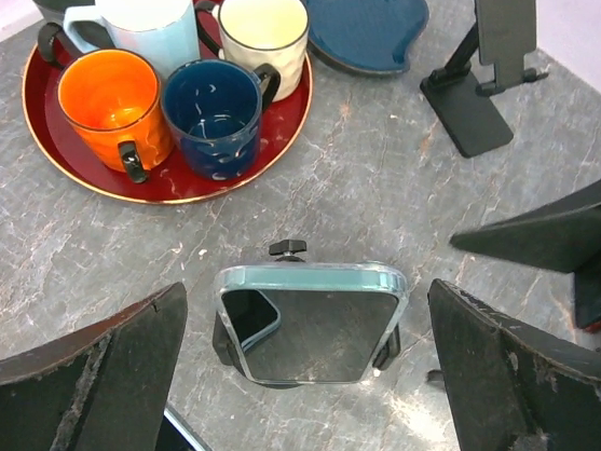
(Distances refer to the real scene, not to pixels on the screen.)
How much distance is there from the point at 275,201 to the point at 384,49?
0.759 feet

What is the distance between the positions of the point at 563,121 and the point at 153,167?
1.591 ft

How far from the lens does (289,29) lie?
416mm

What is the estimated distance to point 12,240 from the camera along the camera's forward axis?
1.347 feet

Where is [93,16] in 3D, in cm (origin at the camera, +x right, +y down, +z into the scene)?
(-18.4, -18.5, 38.4)

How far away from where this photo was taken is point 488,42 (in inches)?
15.77

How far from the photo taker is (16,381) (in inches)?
2.72

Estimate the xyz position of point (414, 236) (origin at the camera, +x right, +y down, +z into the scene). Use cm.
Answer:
(12.0, 1.2, 44.0)

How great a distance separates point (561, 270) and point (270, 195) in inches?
10.95

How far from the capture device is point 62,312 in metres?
0.39

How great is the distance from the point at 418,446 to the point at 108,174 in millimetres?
397

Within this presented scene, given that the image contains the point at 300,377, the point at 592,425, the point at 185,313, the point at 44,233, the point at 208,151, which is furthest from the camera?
the point at 44,233

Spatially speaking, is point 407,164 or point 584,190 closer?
point 584,190

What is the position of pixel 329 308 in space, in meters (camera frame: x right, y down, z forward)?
(0.012, 0.034, 0.175)

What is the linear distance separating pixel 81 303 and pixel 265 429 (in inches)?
8.07

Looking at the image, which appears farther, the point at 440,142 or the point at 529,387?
the point at 440,142

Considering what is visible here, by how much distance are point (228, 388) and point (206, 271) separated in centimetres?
11.2

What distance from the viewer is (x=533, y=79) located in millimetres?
424

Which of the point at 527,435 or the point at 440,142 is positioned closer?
the point at 527,435

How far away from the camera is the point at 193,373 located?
14.82 inches

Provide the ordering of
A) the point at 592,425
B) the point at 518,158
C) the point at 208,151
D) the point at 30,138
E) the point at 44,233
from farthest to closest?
the point at 518,158 > the point at 30,138 > the point at 44,233 > the point at 208,151 > the point at 592,425

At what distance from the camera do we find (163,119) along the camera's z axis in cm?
39.3

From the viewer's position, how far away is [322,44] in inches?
19.41
